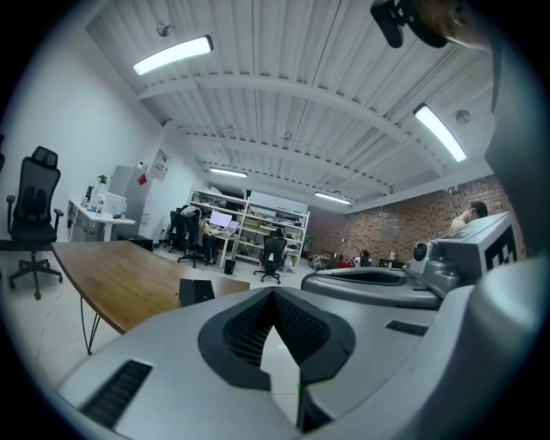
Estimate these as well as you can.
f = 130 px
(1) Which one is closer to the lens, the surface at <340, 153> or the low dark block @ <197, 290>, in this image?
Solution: low dark block @ <197, 290>
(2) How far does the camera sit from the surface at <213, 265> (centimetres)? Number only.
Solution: 265.3
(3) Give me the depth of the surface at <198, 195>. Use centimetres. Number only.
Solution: 389.5
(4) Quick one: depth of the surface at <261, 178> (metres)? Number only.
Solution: 4.034
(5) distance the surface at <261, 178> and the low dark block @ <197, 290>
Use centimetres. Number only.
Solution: 397.0
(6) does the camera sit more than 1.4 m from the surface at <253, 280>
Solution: yes
